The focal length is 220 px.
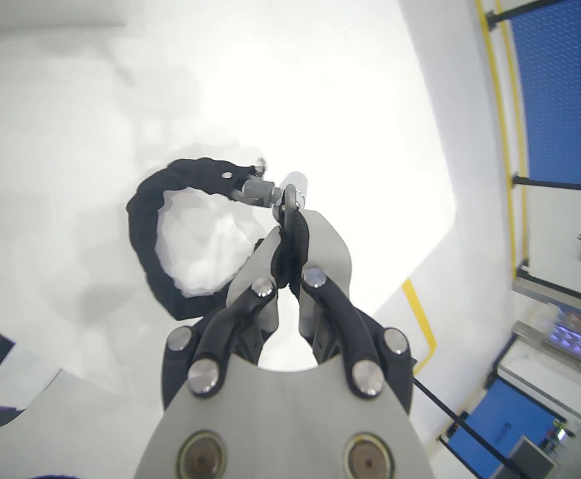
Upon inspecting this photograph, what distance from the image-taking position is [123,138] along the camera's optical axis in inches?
7.34

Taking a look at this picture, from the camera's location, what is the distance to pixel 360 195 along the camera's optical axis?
315 mm

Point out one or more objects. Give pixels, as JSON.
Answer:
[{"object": "lock", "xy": [296, 180]}]

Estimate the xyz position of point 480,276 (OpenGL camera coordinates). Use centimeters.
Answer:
(191.2, -45.7, -211.5)

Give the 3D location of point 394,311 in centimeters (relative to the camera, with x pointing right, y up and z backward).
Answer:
(81.6, -62.9, -168.5)

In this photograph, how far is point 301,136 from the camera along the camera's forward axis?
0.836ft

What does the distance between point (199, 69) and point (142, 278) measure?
0.21m

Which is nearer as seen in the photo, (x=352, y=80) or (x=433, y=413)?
(x=352, y=80)

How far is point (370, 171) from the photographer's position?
0.31 metres

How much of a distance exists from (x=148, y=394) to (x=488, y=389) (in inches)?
163.30

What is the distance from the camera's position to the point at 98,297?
21.1cm

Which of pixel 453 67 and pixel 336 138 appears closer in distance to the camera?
pixel 336 138

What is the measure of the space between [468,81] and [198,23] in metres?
2.03

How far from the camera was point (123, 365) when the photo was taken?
0.24 m

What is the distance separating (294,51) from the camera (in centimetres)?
22.5

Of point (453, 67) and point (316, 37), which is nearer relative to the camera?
point (316, 37)

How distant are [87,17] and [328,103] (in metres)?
0.24

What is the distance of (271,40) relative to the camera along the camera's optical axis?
0.700 ft
